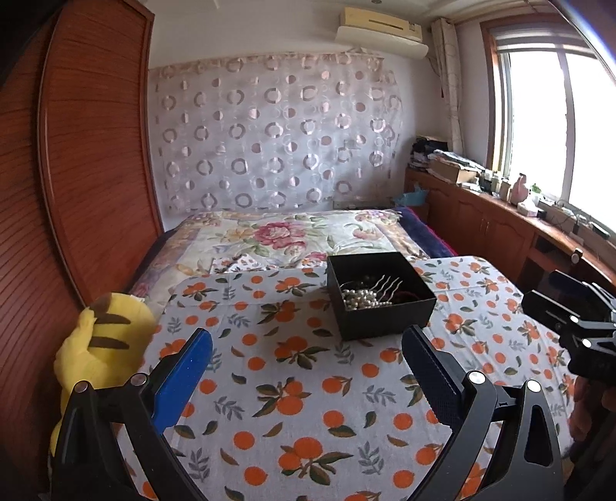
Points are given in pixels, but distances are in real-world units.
Q1. Length of the straight line joining pixel (350, 324) and pixel (228, 229)?
A1. 1122 millimeters.

Q2. Are the camera and pixel (228, 229) separated by more than 700 millimeters?
A2. Yes.

Q3. I'm wondering how far pixel (323, 313) is from pixel (395, 111).
A3. 2233 millimeters.

